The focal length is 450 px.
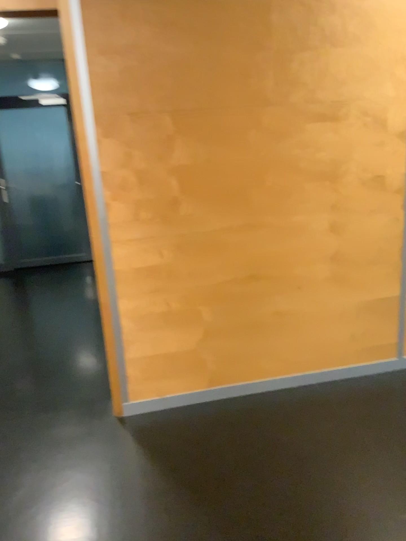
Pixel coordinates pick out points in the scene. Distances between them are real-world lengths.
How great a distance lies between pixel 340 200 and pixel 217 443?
1.40 m

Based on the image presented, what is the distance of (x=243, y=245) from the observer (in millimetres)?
2373

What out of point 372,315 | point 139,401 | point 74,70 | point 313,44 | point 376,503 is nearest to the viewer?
point 376,503

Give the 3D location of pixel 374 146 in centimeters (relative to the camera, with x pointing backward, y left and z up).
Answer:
(-239, -91, 63)

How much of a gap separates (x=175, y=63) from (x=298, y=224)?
1009 millimetres

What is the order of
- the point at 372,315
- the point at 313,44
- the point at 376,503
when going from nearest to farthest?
1. the point at 376,503
2. the point at 313,44
3. the point at 372,315

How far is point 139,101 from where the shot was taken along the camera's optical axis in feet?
6.82

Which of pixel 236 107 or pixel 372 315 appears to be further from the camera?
pixel 372 315

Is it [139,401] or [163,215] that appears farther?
[139,401]

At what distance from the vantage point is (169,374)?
2471 millimetres

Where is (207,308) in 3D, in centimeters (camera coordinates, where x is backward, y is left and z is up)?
(-242, -3, -24)

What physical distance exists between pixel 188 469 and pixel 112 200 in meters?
1.28

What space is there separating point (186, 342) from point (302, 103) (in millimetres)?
1372

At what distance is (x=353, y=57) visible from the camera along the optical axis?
7.34 ft

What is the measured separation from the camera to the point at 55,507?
1.83 m

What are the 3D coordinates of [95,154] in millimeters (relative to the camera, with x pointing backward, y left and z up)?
(-2098, 498, 514)

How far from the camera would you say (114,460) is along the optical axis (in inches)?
81.7

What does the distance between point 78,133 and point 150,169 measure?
0.36 m

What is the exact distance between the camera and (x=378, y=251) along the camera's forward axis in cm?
257

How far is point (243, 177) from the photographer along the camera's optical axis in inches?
89.7

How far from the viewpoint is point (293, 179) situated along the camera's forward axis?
7.67ft

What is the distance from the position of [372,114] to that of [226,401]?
1.71 metres
